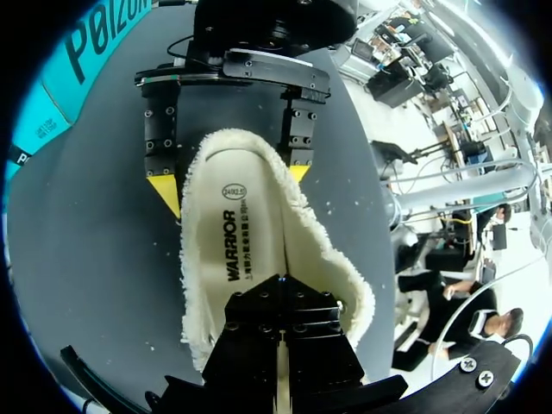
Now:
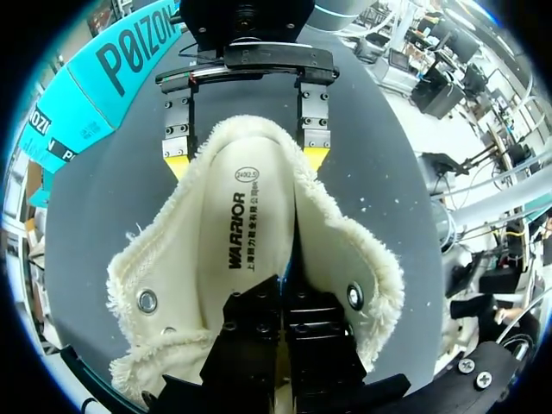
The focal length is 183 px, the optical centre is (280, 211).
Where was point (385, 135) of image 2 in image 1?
[349, 141]
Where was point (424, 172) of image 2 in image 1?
[374, 159]
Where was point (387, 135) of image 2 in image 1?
[351, 141]
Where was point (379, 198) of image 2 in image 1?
[342, 201]
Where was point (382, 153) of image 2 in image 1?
[346, 159]
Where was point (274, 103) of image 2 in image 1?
[249, 103]
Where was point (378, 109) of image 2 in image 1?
[345, 113]
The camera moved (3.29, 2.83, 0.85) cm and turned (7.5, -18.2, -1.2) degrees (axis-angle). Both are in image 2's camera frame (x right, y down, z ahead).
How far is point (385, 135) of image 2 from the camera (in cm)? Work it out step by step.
Same point in image 1: (349, 141)
Lens distortion: too large to triangulate
Estimated depth ≈ 18.4 cm
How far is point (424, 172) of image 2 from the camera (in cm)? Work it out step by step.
Same point in image 1: (374, 159)
Lens distortion: too large to triangulate
Estimated depth ≈ 68.2 cm
